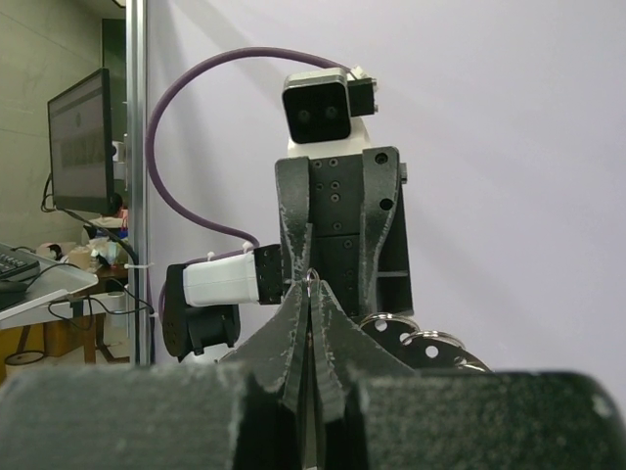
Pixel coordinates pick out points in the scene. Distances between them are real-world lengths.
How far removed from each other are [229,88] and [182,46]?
0.110 m

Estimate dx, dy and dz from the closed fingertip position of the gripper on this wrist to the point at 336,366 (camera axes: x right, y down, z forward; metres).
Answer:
(0.005, 0.005, -0.074)

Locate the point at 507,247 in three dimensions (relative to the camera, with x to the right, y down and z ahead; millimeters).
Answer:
(360, 23, 779)

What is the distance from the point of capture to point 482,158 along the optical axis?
0.760 m

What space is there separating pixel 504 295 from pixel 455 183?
0.232 meters

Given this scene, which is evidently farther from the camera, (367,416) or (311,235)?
(311,235)

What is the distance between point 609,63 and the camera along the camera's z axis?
726 mm

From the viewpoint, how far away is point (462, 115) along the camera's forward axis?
0.751 metres

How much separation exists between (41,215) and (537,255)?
3615 mm

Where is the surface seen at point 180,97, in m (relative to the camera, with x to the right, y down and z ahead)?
(-0.238, -0.247, 0.760)

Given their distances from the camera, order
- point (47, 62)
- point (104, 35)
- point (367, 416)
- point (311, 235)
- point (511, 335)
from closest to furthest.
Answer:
point (367, 416)
point (311, 235)
point (511, 335)
point (47, 62)
point (104, 35)

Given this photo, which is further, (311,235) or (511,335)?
(511,335)

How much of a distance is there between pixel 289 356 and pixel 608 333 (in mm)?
927

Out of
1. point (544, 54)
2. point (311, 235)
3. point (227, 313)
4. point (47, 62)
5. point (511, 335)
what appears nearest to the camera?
point (311, 235)

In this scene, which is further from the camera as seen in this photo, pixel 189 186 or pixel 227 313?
pixel 189 186

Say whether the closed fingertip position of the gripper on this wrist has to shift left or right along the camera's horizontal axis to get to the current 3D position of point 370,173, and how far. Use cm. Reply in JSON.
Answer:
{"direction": "right", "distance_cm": 3.5}

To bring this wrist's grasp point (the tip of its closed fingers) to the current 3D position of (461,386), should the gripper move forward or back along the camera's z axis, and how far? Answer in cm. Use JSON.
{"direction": "back", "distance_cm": 11.7}

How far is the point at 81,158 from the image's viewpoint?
2.243 feet

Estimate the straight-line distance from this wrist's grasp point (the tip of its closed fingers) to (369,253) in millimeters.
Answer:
87

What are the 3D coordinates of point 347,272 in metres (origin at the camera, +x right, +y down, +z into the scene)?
(0.021, 0.023, 0.258)

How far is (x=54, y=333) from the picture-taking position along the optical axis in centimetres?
300.6

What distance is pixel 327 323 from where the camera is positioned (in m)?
0.102

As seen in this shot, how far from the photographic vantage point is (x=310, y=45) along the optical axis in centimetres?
74.3

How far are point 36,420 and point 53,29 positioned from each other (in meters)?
4.304

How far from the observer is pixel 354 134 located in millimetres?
286

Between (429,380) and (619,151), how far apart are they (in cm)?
90.9

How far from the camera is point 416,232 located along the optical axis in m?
0.782
